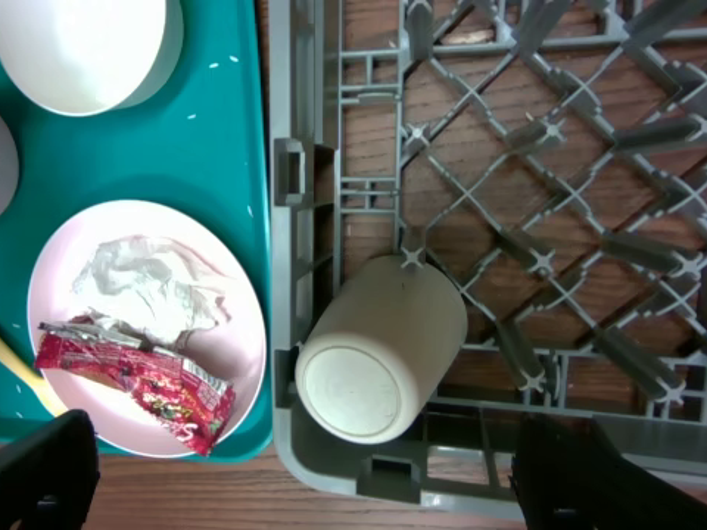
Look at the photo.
(1) Am I supposed to move up or down in my camera frame to point at the grey dish rack at 695,451?
Solution: It's down.
(2) How deep is the small white cup at 388,336 relative to the fingertips, in the gripper's pointing direction in centimeters?
Solution: The small white cup at 388,336: 10.0 centimetres.
(3) For the next grasp on the grey dish rack at 695,451, shift left or shift right?
Solution: It's right for the grey dish rack at 695,451.
